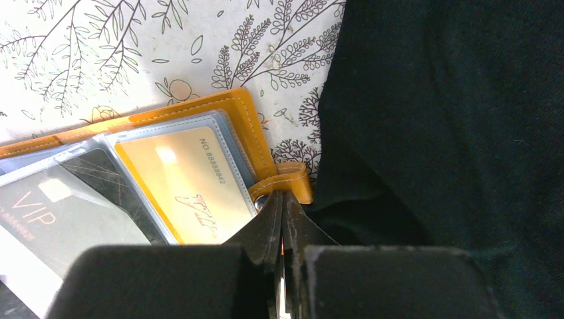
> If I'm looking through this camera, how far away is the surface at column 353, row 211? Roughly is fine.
14cm.
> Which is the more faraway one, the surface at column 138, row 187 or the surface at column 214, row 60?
The surface at column 138, row 187.
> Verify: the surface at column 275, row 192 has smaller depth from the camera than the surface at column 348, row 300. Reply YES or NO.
NO.
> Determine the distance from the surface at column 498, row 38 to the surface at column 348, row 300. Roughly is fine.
8cm.
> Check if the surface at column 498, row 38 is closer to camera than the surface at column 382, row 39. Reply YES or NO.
YES.
